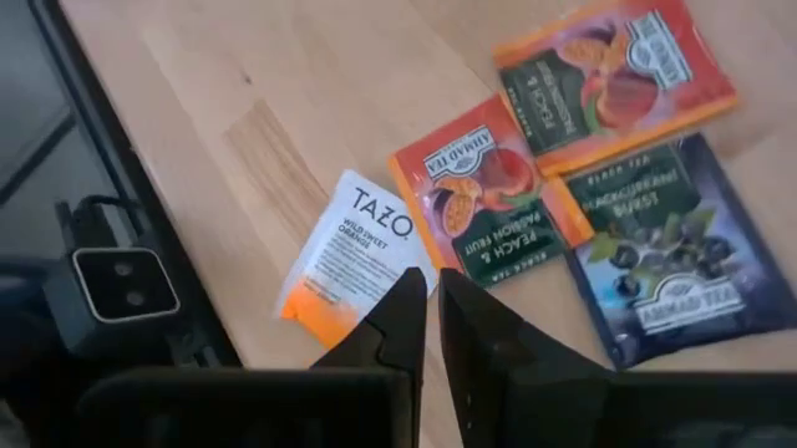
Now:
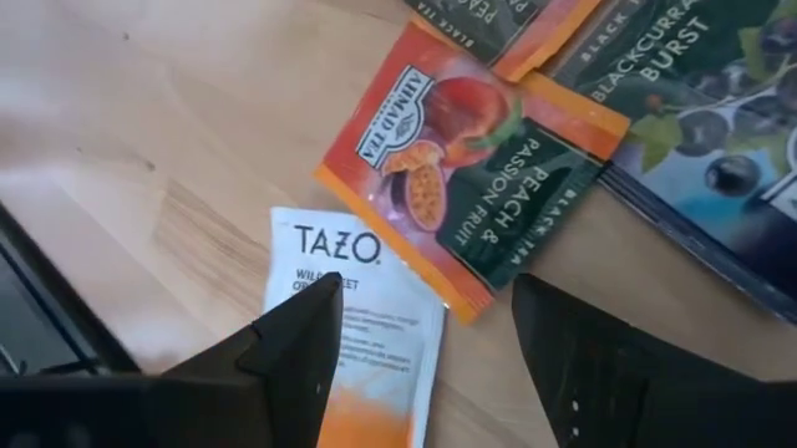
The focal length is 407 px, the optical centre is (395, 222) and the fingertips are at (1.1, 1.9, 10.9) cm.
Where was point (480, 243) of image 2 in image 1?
[478, 259]
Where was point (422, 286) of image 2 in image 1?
[430, 267]
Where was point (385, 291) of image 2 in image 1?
[402, 259]
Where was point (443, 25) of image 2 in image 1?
[519, 111]
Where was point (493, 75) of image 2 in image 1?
[534, 162]
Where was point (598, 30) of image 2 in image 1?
[605, 168]
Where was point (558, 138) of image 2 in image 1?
[552, 220]
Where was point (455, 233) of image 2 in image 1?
[465, 245]
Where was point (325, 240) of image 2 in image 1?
[374, 207]
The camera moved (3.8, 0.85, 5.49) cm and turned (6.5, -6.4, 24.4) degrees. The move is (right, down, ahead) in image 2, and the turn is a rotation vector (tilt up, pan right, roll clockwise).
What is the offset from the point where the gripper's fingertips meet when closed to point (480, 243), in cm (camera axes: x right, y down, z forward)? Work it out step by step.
Same point in image 1: (478, 259)
Lens distortion: small
With the camera's turn undone = (478, 259) rotated by (-6.5, 6.4, -24.4) degrees = (545, 257)
Disparity in x = 545 - 480 = 65 px
Pixels from centre = 545 - 395 = 150 px
Depth = (focal length * move right - pixels from centre * move ahead) / disparity = (407 * 3.8 - 150 * 5.49) / 65 = (1546.6 - 823.5) / 65 = 723.1 / 65 = 11.1 cm
Right of the camera = (x - centre x) * depth / focal length = (480 - 395) * 11.1 / 407 = 2.3 cm
Down from the camera = (y - centre y) * depth / focal length = (243 - 222) * 11.1 / 407 = 0.6 cm
Offset = (right, down, depth) - fingertips = (2.3, 0.6, 11.1) - (1.1, 1.9, 10.9) = (1.2, -1.3, 0.2) cm
Would closing now pinch that exact spot? maybe
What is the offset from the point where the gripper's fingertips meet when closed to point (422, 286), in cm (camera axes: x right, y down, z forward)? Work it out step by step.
Same point in image 1: (430, 267)
Lens distortion: small
With the camera's turn undone = (430, 267) rotated by (-6.5, 6.4, -24.4) degrees = (502, 285)
Disparity in x = 502 - 422 = 80 px
Pixels from centre = 502 - 395 = 107 px
Depth = (focal length * move right - pixels from centre * move ahead) / disparity = (407 * 3.8 - 107 * 5.49) / 80 = (1546.6 - 587.43) / 80 = 959.17 / 80 = 12.0 cm
Right of the camera = (x - centre x) * depth / focal length = (422 - 395) * 12.0 / 407 = 0.8 cm
Down from the camera = (y - centre y) * depth / focal length = (286 - 222) * 12.0 / 407 = 1.9 cm
Offset = (right, down, depth) - fingertips = (0.8, 1.9, 12.0) - (1.1, 1.9, 10.9) = (-0.3, 0.0, 1.1) cm
Would closing now pinch that exact spot? maybe
